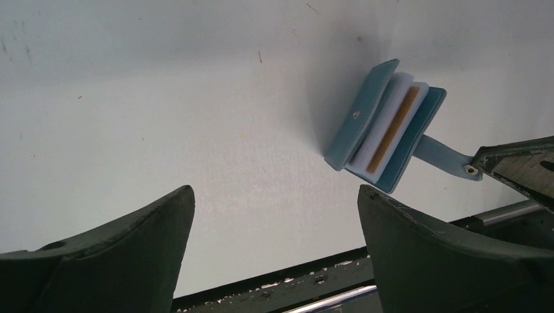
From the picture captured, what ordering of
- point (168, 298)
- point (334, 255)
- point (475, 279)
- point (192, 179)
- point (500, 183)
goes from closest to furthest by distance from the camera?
point (475, 279) → point (168, 298) → point (192, 179) → point (334, 255) → point (500, 183)

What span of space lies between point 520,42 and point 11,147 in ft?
1.782

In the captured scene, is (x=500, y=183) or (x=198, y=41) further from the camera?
(x=500, y=183)

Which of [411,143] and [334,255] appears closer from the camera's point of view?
[411,143]

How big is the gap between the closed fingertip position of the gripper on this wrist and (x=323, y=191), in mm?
178

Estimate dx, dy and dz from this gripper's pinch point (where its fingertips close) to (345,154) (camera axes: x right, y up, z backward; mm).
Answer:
(62, 21, -101)

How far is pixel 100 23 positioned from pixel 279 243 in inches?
10.49

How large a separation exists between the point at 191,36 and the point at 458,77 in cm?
30.4

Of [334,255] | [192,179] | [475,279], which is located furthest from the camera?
[334,255]

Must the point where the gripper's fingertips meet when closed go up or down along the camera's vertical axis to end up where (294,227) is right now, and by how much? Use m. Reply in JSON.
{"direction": "down", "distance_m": 0.062}

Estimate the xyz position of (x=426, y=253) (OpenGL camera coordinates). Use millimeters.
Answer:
(43, -28, -81)

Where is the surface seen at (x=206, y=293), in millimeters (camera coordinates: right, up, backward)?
(-79, -151, -309)

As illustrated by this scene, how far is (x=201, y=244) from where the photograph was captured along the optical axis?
29.1 centimetres

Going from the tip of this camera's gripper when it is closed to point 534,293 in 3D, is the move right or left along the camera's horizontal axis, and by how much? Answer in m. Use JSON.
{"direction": "right", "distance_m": 0.048}

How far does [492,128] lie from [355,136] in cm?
25.3

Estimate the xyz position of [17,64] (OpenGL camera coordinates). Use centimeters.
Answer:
(-19.3, 7.0, -20.7)

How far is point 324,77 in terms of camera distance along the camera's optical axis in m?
0.281

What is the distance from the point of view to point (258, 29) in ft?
0.821

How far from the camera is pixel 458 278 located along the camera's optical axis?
0.217ft

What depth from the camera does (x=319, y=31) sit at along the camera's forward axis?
0.267m

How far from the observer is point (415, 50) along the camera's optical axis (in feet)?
0.998

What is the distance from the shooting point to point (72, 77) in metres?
0.219

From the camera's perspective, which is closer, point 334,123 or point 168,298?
point 168,298

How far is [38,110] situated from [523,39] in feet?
1.709

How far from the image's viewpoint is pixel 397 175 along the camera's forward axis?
22.9cm

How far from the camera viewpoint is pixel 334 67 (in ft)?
0.924

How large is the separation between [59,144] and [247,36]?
183mm
